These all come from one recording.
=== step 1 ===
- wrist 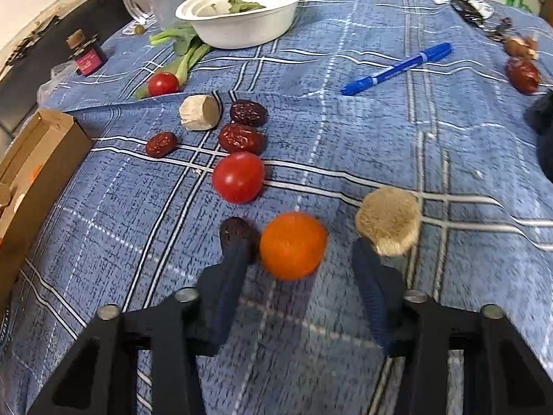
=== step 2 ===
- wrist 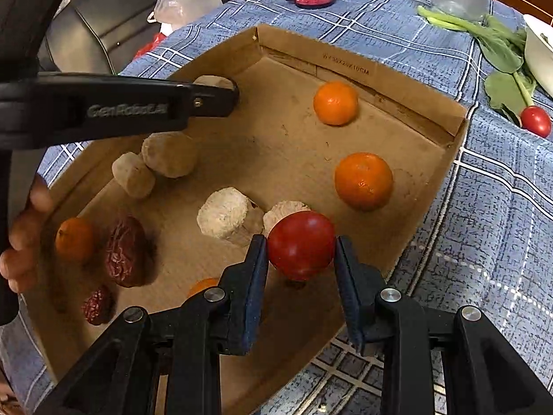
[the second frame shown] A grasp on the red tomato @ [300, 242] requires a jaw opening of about 3.1 centimetres.
